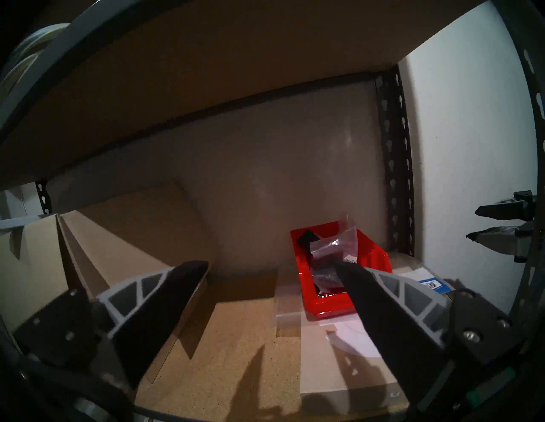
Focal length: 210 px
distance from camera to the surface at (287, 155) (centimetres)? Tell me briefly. 40.5 centimeters, roughly.
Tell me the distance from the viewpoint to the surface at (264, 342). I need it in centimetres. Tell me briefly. Somewhere near 28.5 centimeters.
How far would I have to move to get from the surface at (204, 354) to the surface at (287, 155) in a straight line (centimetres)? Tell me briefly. That's roughly 37.1 centimeters.
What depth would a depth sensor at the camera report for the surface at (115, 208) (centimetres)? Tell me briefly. The surface at (115, 208) sits about 24.7 centimeters away.
